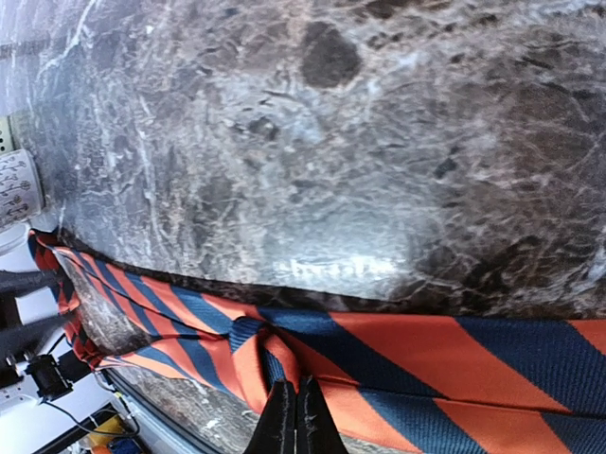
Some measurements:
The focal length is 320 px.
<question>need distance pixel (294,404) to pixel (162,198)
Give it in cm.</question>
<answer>Straight line: 9.7 cm.</answer>
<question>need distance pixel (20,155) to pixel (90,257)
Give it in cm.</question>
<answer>Straight line: 19.4 cm.</answer>
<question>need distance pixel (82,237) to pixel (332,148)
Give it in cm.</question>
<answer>Straight line: 25.3 cm.</answer>
